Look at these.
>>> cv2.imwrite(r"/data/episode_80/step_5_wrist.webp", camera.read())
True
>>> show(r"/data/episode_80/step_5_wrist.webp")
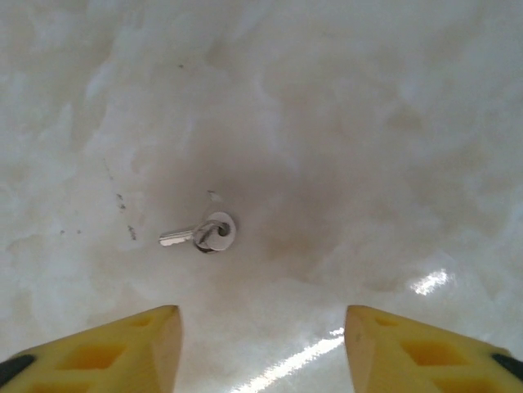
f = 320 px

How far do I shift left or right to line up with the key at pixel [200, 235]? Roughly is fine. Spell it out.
Three centimetres to the left
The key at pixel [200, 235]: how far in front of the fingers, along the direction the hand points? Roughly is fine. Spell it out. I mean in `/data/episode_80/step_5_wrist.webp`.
Five centimetres
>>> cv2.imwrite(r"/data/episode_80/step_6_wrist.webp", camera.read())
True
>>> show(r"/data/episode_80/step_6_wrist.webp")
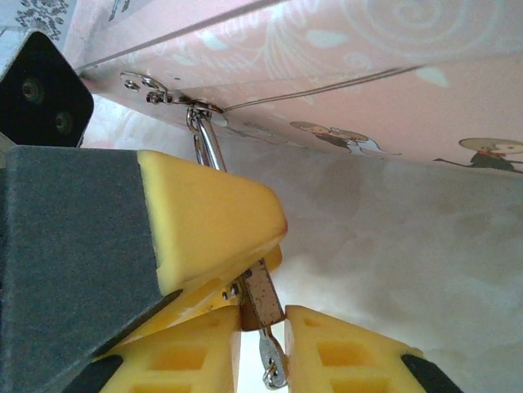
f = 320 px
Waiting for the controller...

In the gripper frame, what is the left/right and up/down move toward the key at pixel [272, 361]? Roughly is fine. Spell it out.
Zero centimetres to the right; one centimetre down
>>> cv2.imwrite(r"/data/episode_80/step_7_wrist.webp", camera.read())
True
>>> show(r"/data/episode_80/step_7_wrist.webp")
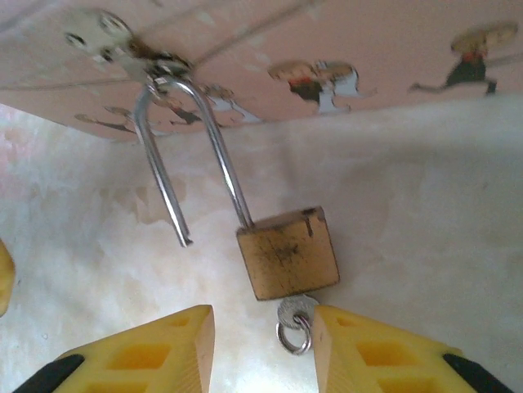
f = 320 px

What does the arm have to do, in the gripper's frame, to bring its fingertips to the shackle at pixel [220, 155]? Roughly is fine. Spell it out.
One centimetre to the left; four centimetres up; three centimetres forward
